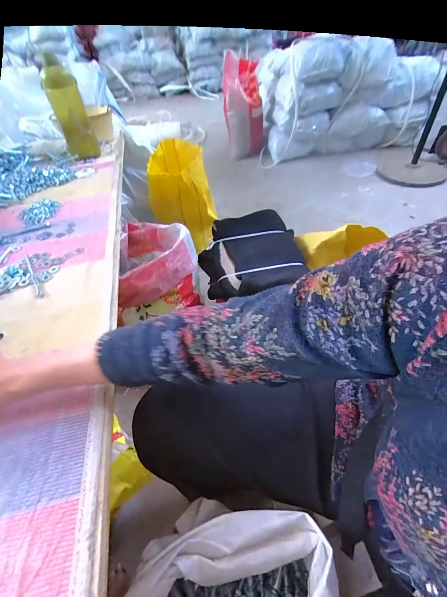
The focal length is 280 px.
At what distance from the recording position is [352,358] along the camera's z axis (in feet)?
0.639

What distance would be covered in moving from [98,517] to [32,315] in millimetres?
325

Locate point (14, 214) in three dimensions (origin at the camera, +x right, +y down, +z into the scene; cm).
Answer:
(-51.0, -20.5, 67.8)

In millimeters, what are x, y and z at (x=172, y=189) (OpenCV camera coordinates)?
(-189, -397, 1017)

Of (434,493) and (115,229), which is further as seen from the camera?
(115,229)

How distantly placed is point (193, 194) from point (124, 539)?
3.285 feet

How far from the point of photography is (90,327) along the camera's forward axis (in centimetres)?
43.3

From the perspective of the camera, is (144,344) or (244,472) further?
(244,472)

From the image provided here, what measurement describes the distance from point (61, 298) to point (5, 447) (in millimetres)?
241

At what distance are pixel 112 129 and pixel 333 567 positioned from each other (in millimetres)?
1316

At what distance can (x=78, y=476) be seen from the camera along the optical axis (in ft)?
0.953

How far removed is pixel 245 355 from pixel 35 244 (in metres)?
0.573

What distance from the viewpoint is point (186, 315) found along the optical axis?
302mm

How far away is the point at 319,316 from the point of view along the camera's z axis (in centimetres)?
20.1

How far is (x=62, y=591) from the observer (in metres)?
0.233

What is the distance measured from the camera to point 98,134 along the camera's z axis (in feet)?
3.368

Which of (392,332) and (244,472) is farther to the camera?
(244,472)

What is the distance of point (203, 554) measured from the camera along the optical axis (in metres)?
0.347

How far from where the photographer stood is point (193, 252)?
0.782 metres

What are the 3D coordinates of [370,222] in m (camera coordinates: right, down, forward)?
(0.910, -0.472, 1.720)

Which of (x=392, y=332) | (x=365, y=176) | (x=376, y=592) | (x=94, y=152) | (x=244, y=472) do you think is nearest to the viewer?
(x=392, y=332)

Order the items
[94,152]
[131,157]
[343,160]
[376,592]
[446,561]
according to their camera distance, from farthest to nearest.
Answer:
[343,160], [131,157], [94,152], [376,592], [446,561]

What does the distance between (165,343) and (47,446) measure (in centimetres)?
18.4
